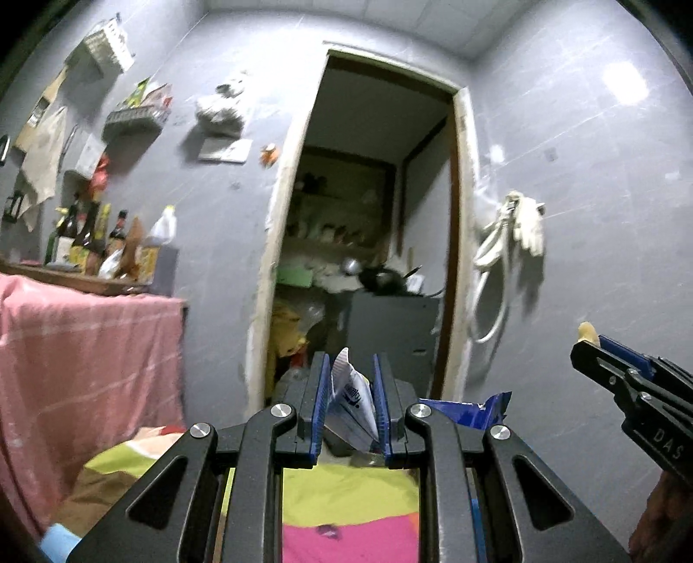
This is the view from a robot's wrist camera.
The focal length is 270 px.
Query: Which of the surface at (419, 385) and the surface at (363, 208) is the camera farther from?
Result: The surface at (363, 208)
Query: the surface at (184, 289) further than 1 metre from cam
(yes/no)
Result: No
Query: I'm wondering how far the surface at (377, 256) is from the surface at (232, 363). Answer in m.
Result: 1.65 metres
Query: Going by depth from the camera, is the surface at (232, 363) the nearer one relative to the surface at (303, 198)? (yes/no)
Result: Yes
Query: Which is farther out, the surface at (377, 256) or the surface at (519, 198)?
Result: The surface at (377, 256)
Query: Give me the direct distance from the surface at (419, 385) to the surface at (363, 208). Answer in m.
Result: 1.50 metres
Query: Give an estimate of the distance between the surface at (519, 198) and the surface at (303, 198). Answer in m.
Result: 1.70 metres
